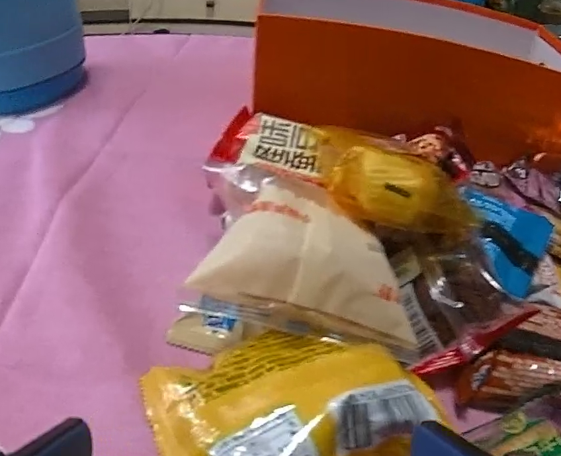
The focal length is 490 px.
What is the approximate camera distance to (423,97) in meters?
0.332

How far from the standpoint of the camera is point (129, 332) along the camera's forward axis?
0.225 metres

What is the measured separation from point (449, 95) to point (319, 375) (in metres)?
0.240

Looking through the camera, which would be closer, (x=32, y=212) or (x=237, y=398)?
(x=237, y=398)

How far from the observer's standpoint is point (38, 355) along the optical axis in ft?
0.687

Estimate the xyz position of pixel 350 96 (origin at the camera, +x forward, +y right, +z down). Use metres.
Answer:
(0.334, 0.048, -0.092)

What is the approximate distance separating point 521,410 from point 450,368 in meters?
0.038

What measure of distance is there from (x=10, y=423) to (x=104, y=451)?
0.154 ft

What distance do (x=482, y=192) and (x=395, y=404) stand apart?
0.177 metres

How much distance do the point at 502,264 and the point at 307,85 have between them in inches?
6.91

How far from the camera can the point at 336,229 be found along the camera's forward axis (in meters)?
0.199

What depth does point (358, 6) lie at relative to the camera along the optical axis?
44.2 centimetres

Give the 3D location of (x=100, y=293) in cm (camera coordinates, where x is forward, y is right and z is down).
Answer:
(24.3, -9.3, 3.2)

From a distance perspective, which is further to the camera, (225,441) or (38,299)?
(38,299)

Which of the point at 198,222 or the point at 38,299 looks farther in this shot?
the point at 198,222

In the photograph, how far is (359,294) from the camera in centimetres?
19.1

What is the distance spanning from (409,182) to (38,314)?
19.1 cm

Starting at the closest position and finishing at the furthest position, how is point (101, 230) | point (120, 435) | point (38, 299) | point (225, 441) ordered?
point (225, 441), point (120, 435), point (38, 299), point (101, 230)

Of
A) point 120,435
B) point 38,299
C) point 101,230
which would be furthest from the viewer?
point 101,230

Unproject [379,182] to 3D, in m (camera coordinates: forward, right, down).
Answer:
(0.213, 0.043, -0.020)

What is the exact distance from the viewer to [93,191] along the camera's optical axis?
1.018 feet

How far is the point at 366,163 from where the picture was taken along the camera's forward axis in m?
0.219

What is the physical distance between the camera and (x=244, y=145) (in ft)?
1.002
